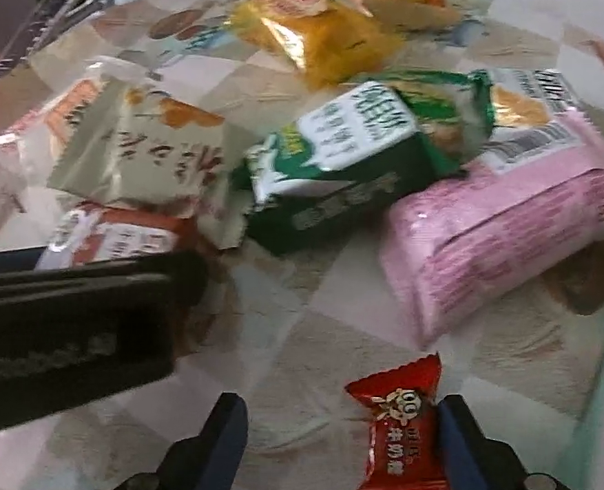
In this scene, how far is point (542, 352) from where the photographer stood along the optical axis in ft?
0.43

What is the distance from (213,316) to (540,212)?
12.0 cm

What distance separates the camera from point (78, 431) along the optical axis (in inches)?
5.21

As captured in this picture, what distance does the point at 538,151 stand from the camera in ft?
0.42

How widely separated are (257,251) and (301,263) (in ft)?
0.06

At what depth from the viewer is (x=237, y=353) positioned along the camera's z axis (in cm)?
14.5

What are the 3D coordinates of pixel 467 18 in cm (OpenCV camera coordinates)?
(12.0, -17.5, 27.1)

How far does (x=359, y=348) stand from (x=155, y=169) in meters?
0.10

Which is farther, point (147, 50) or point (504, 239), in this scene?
point (147, 50)

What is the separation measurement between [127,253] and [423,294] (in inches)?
4.13

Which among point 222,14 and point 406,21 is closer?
point 406,21

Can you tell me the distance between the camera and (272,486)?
0.12m

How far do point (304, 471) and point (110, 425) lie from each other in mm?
73

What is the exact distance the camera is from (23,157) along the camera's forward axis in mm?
175

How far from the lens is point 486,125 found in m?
0.18

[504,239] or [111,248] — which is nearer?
[504,239]

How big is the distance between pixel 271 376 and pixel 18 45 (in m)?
0.42

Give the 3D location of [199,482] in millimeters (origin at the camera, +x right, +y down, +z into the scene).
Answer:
(-22, 48, 76)

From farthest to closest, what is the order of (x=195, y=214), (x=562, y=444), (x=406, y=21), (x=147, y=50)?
(x=147, y=50) > (x=406, y=21) > (x=195, y=214) > (x=562, y=444)

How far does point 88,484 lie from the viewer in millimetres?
120

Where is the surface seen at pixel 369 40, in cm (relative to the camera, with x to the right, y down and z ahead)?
(3.4, -11.2, 21.0)

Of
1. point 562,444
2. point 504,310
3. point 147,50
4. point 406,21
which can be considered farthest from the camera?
point 147,50

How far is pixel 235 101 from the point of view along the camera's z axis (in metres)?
0.23
